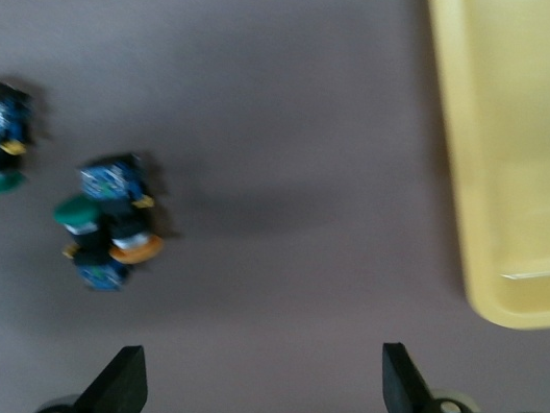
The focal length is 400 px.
Prompt: Length of the straight line joining the orange-capped button at column 133, row 253 and the surface at column 322, row 117?
Response: Measured in 3D, the distance from the orange-capped button at column 133, row 253 to the surface at column 322, row 117 is 0.177 m.

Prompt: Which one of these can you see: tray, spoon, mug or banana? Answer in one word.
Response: Tray

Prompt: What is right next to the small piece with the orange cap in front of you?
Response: A green-capped piece

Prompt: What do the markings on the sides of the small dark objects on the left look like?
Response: They are blue with a lighter, speckled print.

